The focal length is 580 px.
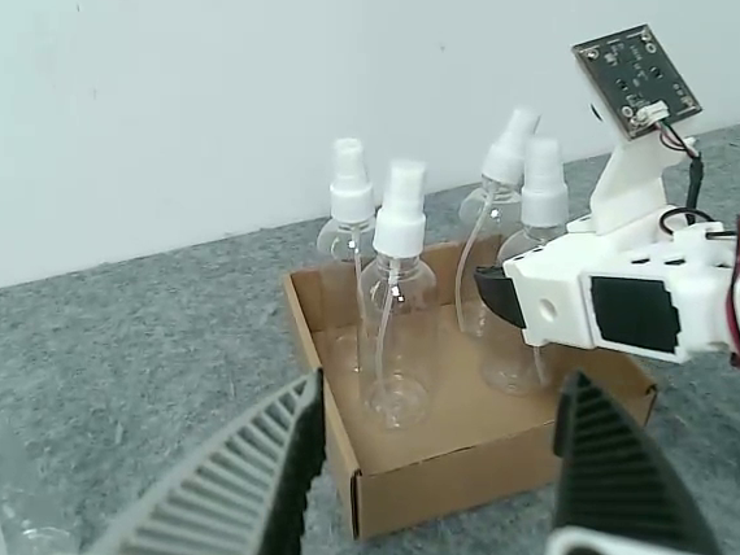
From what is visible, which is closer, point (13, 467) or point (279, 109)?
point (13, 467)

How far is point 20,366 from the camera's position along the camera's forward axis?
1.224 ft

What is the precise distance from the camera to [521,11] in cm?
48.2

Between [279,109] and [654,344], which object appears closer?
[654,344]

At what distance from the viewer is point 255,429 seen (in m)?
0.105

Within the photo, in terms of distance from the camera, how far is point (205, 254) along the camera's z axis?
0.460 m

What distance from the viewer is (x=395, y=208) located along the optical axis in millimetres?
270

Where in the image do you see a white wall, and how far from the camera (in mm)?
(169, 87), 425 mm

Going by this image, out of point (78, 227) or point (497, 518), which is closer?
point (497, 518)

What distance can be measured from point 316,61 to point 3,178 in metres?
0.238

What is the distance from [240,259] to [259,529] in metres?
0.384

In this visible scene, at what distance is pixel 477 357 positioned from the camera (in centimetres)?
36.9

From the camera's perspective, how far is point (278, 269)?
44.5 centimetres

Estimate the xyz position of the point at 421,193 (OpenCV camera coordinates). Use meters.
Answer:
(0.024, -0.039, 0.270)

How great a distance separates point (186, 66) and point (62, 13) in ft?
0.260

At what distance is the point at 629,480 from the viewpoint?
88mm

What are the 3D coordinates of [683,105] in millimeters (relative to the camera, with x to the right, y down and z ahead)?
(114, -62, 212)

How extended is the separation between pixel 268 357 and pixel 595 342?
21.2 cm
